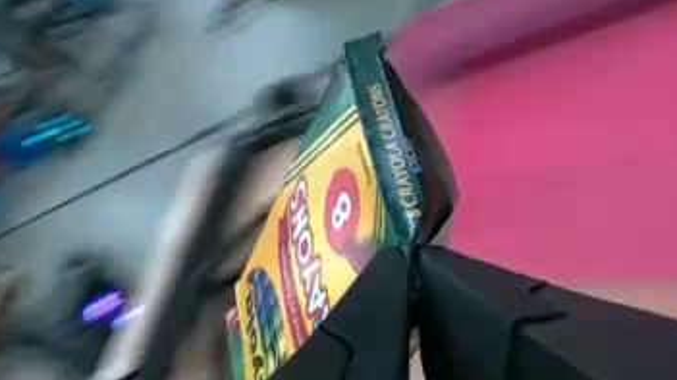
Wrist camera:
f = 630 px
Relative to the camera, the spot at pixel [629, 164] sits at a depth of 328 mm.
The z-distance from the camera to the crayon box at [323, 222] is 136 mm.
Between the spot at pixel [427, 91] and the spot at pixel [6, 253], the greater distance from the camera belongs to the spot at pixel [6, 253].
The distance between the lens and the spot at pixel [218, 361] is 503 mm.
The spot at pixel [452, 305] lies at roughly 86 mm from the camera.
The camera is separated from the spot at pixel [226, 41] by 3604 mm.
